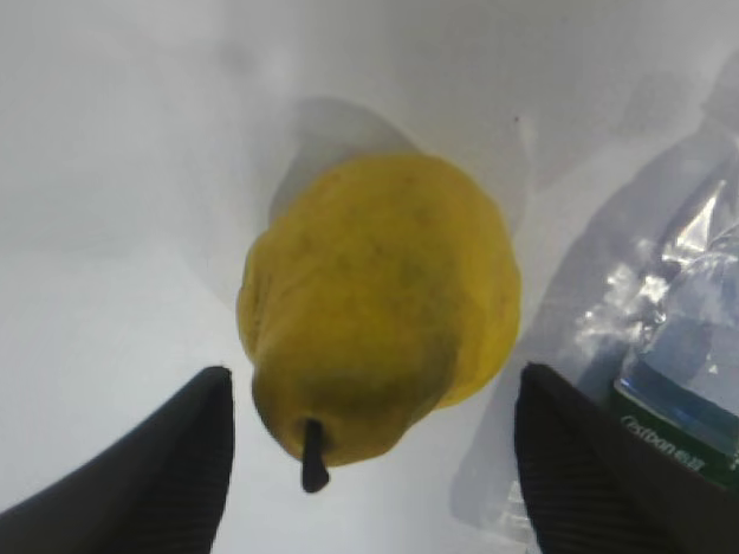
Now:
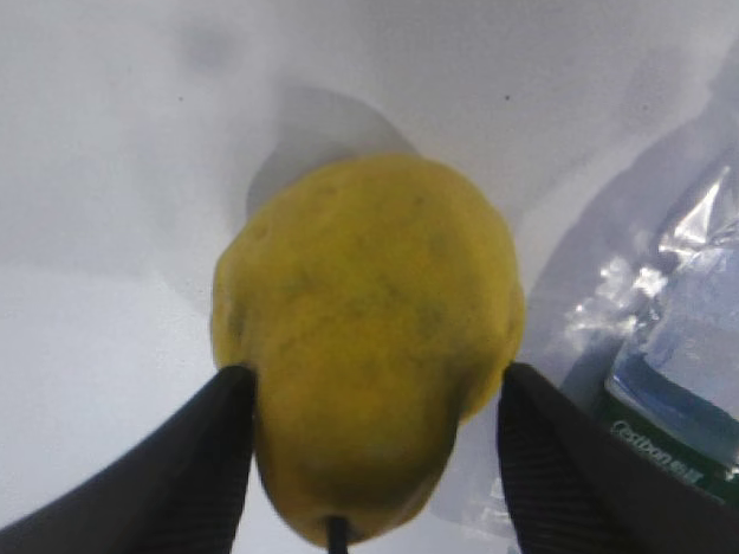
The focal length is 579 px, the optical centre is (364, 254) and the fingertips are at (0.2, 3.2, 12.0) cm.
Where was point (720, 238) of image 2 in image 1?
[718, 244]
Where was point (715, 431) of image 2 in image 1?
[717, 423]
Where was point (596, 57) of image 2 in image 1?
[597, 79]
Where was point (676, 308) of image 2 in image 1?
[678, 310]
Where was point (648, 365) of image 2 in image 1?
[653, 363]
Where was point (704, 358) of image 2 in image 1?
[705, 356]
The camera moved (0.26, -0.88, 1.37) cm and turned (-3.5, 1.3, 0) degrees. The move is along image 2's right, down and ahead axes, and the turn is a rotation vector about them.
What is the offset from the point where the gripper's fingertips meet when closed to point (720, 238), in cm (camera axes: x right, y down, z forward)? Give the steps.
Same point in image 1: (718, 244)
Lens distortion: small
With the camera's turn undone = (718, 244) rotated by (3.5, -1.3, 0) degrees = (701, 209)
Shift in y = 209 − 238 = -29 px
Pixels from centre = 209 − 254 = -45 px
Depth = (focal length × move down − pixels from centre × move ahead) ÷ shift = (579 × (-0.88) − (-45) × 1.37) ÷ (-29) = (-509.52 − (-61.65)) ÷ (-29) = -447.87 ÷ (-29) = 15.4 cm
Right of the camera ≈ 9.3 cm
Down from the camera ≈ -0.4 cm
From the fingertips = (right, down, depth) − fingertips = (9.3, -0.4, 15.4) − (0.2, 3.2, 12.0) = (9.1, -3.6, 3.4) cm
Between the fingers? no
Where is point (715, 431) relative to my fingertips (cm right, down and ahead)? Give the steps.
Same point in image 1: (717, 423)
Lens distortion: small
With the camera's turn undone = (717, 423) rotated by (3.5, -1.3, 0) degrees = (694, 383)
Shift in y = 383 − 431 = -48 px
Pixels from centre = 383 − 254 = 129 px
Depth = (focal length × move down − pixels from centre × move ahead) ÷ shift = (579 × (-0.88) − 129 × 1.37) ÷ (-48) = (-509.52 − 176.73) ÷ (-48) = -686.25 ÷ (-48) = 14.3 cm
Right of the camera = (x − centre x) × depth ÷ focal length = (715 − 364) × 14.3 ÷ 579 = 8.7 cm
Down from the camera = (y − centre y) × depth ÷ focal length = (431 − 254) × 14.3 ÷ 579 = 4.4 cm
From the fingertips = (right, down, depth) − fingertips = (8.7, 4.4, 14.3) − (0.2, 3.2, 12.0) = (8.5, 1.2, 2.3) cm
Between the fingers? no
